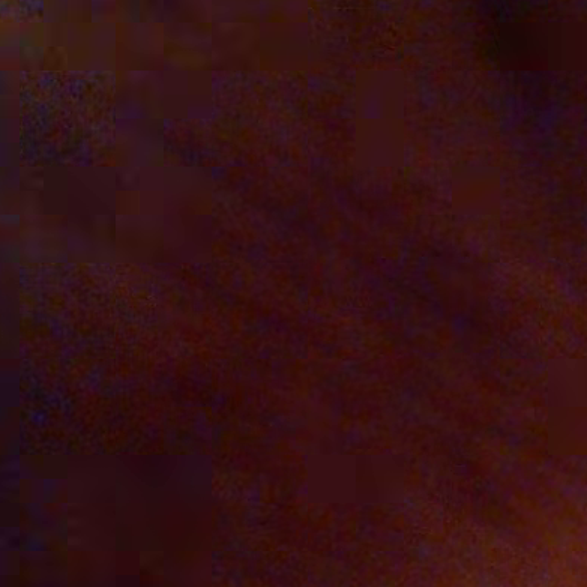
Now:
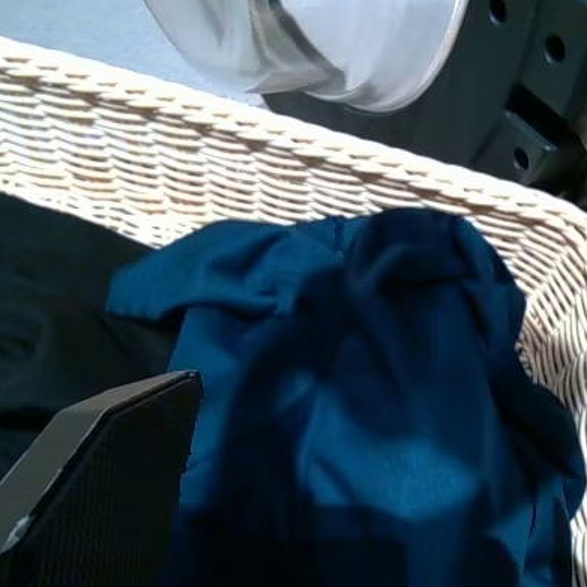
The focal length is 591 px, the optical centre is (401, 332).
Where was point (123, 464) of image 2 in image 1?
on the gripper
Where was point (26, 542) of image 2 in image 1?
on the gripper
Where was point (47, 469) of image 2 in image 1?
on the gripper
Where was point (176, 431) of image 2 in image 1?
on the gripper
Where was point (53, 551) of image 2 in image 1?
on the gripper
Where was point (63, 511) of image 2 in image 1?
on the gripper
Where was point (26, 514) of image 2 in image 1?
on the gripper
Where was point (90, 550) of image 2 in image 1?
on the gripper
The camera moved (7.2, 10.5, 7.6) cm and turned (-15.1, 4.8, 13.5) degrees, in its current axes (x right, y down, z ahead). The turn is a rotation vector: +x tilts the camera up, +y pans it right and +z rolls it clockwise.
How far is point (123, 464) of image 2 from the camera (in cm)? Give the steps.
Match in image 1: it moves with the camera, so can't triangulate
Depth ≈ 7.7 cm
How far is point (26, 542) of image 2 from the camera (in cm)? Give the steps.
Match in image 1: it moves with the camera, so can't triangulate
Depth ≈ 5.7 cm
